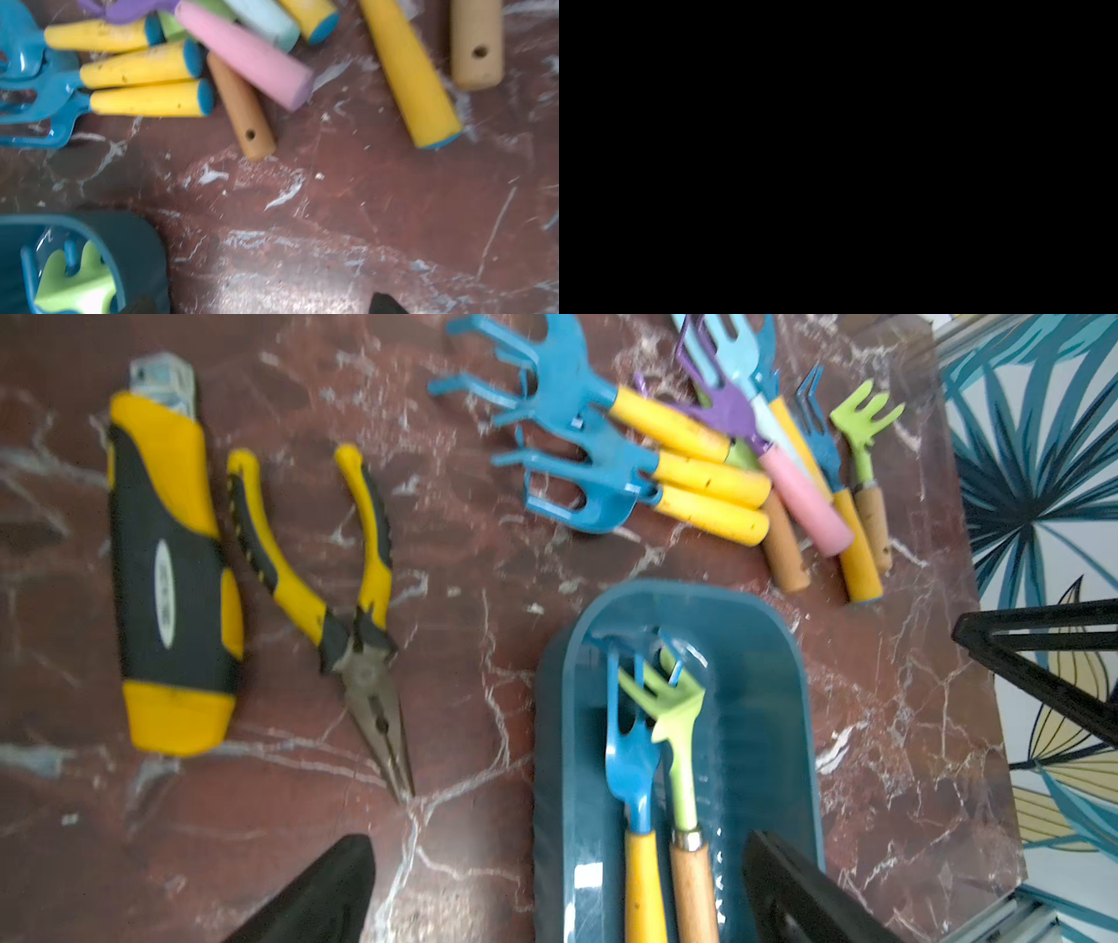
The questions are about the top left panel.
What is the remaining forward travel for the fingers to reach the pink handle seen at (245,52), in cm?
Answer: 11.1cm
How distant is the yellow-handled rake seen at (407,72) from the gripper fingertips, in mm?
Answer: 146mm
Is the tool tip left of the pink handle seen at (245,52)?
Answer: no
